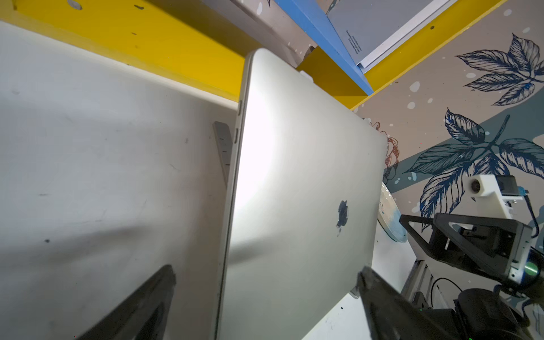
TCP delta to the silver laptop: right 0.029 meters, then up 0.006 meters, then forward 0.068 meters
